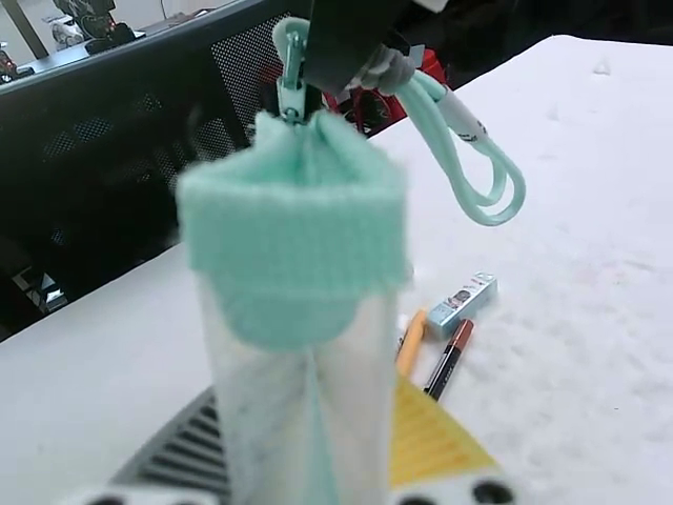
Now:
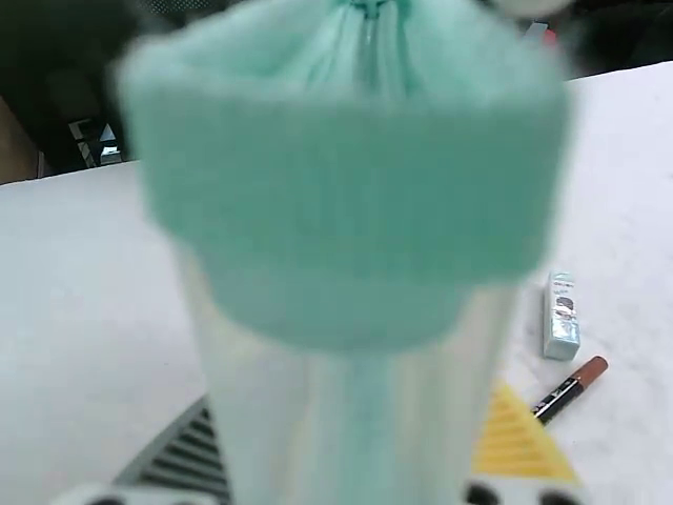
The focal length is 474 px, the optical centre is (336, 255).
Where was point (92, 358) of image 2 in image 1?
out of view
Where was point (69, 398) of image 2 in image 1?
out of view
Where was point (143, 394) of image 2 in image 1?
out of view
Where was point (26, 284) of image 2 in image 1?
[15, 465]
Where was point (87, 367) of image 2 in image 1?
out of view
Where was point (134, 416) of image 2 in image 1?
out of view
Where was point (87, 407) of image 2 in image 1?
out of view
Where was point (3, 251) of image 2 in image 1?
out of view
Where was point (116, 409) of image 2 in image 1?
out of view
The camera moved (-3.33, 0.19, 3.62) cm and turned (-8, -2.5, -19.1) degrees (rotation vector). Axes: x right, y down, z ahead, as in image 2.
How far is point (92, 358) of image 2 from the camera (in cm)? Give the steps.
Match in image 1: out of view, so can't triangulate
Depth by eye: about 29.1 cm
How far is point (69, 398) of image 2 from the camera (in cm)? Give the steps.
Match in image 1: out of view, so can't triangulate
Depth by eye: about 27.2 cm
